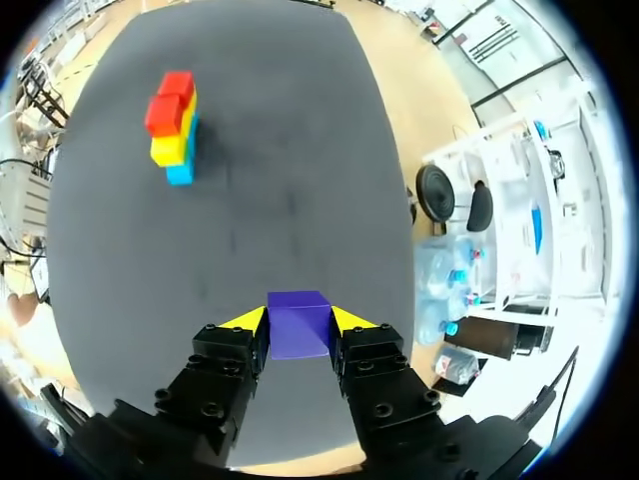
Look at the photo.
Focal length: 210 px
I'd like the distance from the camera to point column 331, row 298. About 11.5 in
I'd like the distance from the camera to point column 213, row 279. About 9.8 in
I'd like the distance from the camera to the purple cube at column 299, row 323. About 4.0 in
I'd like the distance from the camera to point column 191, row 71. About 9.9 in
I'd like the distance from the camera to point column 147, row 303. About 8.5 in
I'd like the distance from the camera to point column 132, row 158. About 8.7 in
